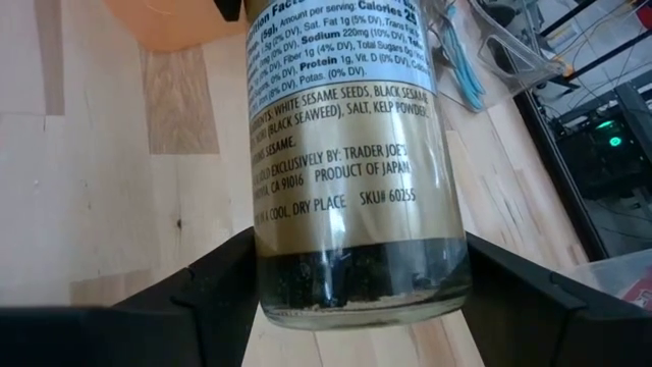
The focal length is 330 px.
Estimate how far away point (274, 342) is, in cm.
21.5
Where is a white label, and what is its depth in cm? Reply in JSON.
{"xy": [322, 42], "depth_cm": 7.8}
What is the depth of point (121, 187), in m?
0.203
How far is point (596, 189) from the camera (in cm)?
245.2
